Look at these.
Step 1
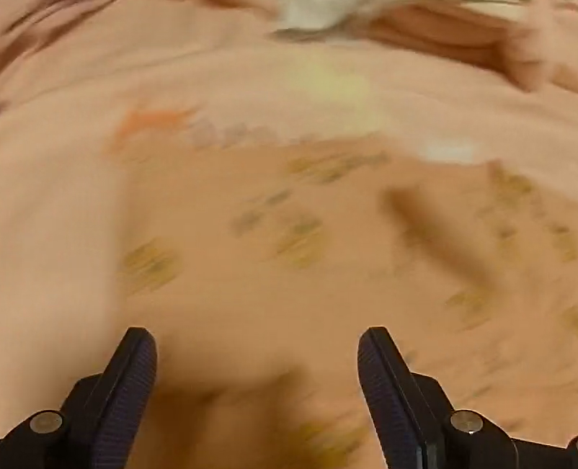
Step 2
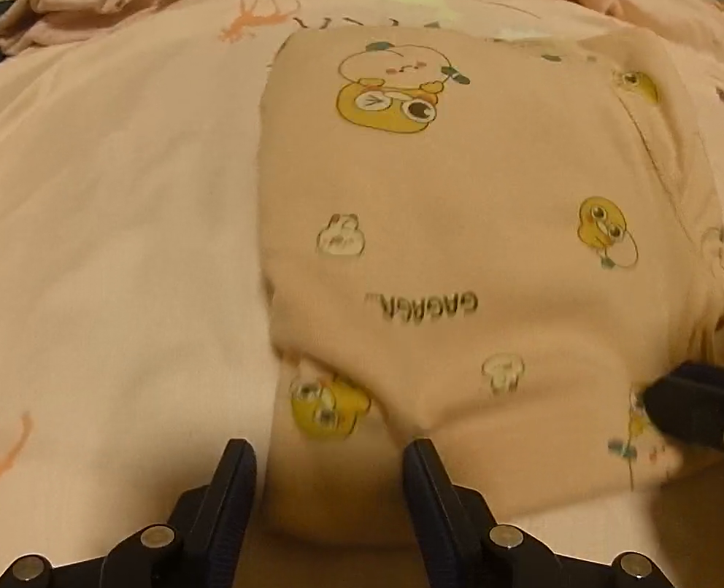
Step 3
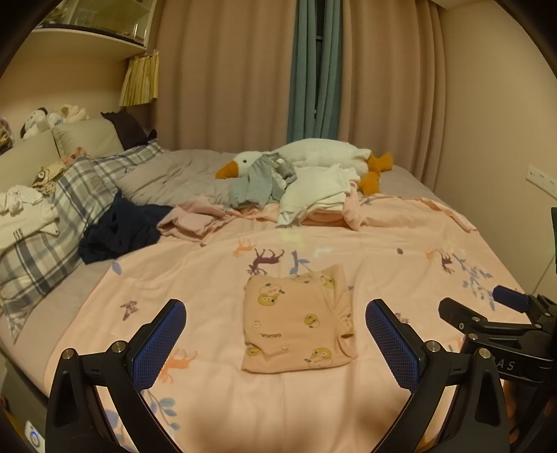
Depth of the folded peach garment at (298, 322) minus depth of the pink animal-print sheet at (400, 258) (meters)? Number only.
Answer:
-0.216
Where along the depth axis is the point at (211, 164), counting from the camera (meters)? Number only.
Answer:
1.174
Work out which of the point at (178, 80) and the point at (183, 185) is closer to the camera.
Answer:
point at (183, 185)
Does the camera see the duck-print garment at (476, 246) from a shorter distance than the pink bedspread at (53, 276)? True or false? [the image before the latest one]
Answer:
true
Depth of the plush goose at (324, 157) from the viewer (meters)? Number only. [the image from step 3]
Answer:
0.930
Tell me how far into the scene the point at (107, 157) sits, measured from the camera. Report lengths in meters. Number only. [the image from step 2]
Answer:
0.195
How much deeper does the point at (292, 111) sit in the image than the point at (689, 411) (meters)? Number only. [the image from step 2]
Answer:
0.036
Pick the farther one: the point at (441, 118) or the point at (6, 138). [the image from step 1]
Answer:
point at (441, 118)
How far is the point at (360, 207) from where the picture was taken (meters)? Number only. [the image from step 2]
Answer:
0.127
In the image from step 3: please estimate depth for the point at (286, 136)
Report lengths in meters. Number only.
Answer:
1.356
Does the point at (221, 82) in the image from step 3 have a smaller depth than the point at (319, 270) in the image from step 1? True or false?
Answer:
false
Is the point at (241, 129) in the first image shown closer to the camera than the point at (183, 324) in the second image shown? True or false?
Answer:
false
